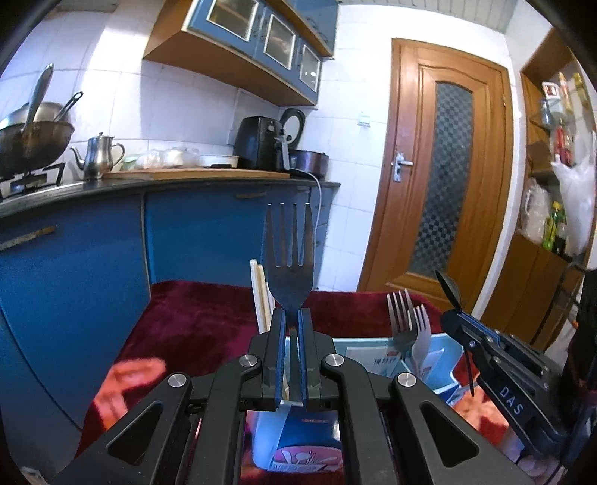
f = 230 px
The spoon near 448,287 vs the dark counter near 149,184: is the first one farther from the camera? No.
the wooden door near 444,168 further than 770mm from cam Yes.
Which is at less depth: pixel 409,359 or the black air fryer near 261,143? Pixel 409,359.
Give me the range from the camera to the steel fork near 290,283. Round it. Roughly 13cm.
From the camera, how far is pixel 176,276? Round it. Roughly 53cm.
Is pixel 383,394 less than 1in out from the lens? No.
